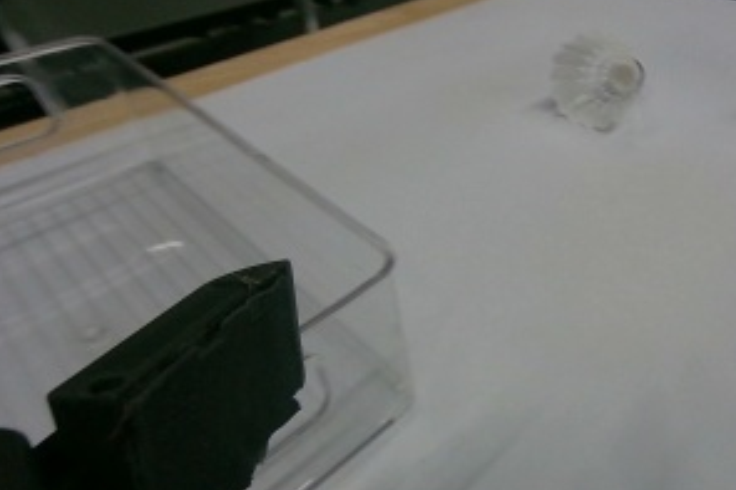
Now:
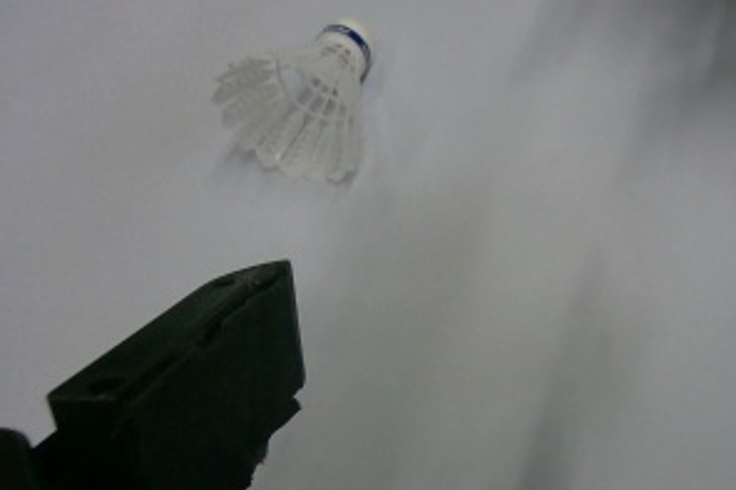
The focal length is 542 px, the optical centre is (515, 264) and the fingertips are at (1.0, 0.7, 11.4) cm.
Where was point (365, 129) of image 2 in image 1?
[626, 114]
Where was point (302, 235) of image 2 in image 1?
[559, 157]
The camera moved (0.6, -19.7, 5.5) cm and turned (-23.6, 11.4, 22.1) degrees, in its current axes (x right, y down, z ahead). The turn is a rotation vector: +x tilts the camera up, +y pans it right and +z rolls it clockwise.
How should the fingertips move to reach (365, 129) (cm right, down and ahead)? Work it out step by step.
In image 1: (626, 114)
Lens distortion: small
Without the rotation = (626, 114) rotated by (23.6, -11.4, -22.1) degrees = (402, -186)
Parallax in y = -186 - 129 = -315 px
Pixels from centre = -186 - 264 = -450 px
Depth = (focal length * move down - pixels from centre * move ahead) / parallax = (542 * (-19.7) - (-450) * 5.5) / (-315) = (-10677.4 - (-2475)) / (-315) = -8202.4 / (-315) = 26.0 cm
Right of the camera = (x - centre x) * depth / focal length = (365 - 515) * 26.0 / 542 = -7.2 cm
Down from the camera = (y - centre y) * depth / focal length = (129 - 264) * 26.0 / 542 = -6.5 cm
Offset = (right, down, depth) - fingertips = (-7.2, -6.5, 26.0) - (1.0, 0.7, 11.4) = (-8.2, -7.2, 14.6) cm
Would the fingertips close on that exact spot? no
